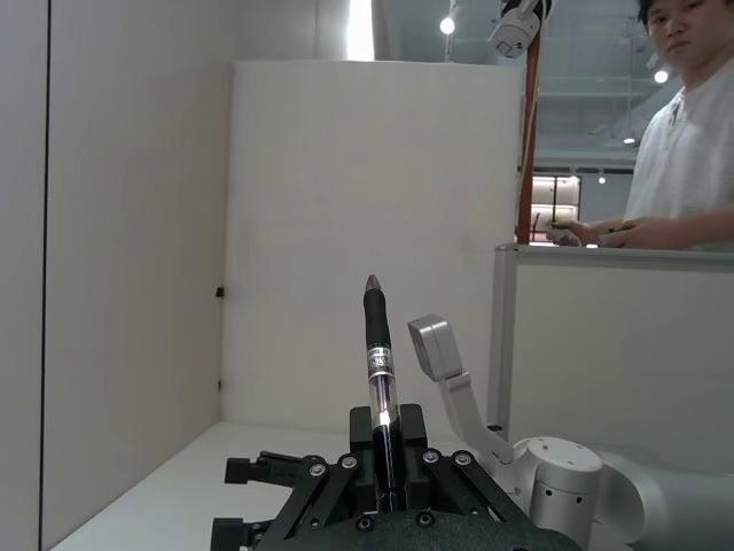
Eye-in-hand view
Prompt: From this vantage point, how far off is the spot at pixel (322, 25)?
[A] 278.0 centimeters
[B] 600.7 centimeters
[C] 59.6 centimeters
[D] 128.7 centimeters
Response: D

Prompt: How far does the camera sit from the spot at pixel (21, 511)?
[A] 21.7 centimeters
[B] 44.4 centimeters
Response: B

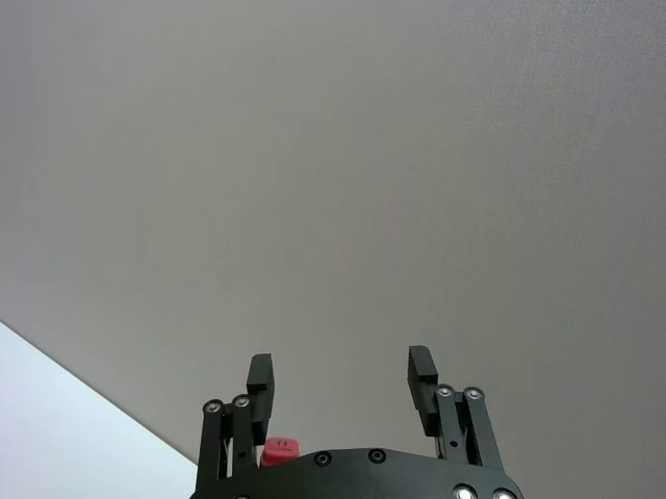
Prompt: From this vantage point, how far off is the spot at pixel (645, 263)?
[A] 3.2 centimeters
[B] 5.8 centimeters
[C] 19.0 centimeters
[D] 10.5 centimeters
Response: C

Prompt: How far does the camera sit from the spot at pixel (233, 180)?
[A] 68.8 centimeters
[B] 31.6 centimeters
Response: B

